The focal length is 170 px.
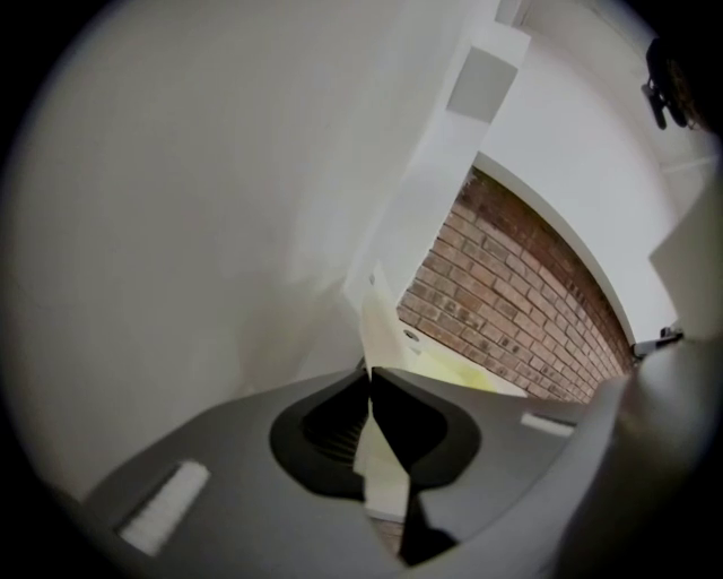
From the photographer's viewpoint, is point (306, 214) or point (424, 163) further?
point (424, 163)

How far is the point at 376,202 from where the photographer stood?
0.35 metres

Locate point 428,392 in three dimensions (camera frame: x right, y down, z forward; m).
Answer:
(0.032, 0.053, 0.073)

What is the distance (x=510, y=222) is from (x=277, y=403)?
0.85 m

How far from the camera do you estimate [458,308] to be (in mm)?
619

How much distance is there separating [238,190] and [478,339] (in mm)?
825

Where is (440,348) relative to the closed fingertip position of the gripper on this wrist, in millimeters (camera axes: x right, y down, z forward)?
(292, 197, 502)

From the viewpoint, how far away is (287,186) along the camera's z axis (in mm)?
119

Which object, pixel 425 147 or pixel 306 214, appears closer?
pixel 306 214

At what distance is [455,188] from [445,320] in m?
0.48

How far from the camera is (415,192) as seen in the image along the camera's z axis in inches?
16.36

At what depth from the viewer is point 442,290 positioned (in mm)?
623

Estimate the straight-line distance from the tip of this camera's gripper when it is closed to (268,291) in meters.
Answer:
0.14

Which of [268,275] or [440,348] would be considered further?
[440,348]

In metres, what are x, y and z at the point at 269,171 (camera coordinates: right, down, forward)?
(-0.065, -0.079, 0.095)

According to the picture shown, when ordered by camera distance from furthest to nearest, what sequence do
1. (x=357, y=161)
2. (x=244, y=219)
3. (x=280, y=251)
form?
(x=357, y=161) > (x=280, y=251) > (x=244, y=219)

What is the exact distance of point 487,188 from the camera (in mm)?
537

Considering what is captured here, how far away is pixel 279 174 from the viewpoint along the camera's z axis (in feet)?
0.34

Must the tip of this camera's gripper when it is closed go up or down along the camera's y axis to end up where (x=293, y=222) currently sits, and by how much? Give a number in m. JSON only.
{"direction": "up", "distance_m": 0.115}

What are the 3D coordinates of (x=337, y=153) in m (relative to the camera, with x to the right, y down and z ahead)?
(-0.027, -0.135, 0.147)

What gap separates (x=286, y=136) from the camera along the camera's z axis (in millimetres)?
88

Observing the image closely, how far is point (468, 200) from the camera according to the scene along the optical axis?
562 mm

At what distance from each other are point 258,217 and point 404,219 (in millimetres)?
393

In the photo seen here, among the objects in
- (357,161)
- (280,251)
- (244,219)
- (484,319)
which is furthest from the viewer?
(484,319)

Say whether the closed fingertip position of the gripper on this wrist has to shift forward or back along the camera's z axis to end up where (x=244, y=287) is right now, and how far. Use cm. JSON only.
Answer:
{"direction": "forward", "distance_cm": 2.4}

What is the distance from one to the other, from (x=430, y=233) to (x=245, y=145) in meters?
0.46

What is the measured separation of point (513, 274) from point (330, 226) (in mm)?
738
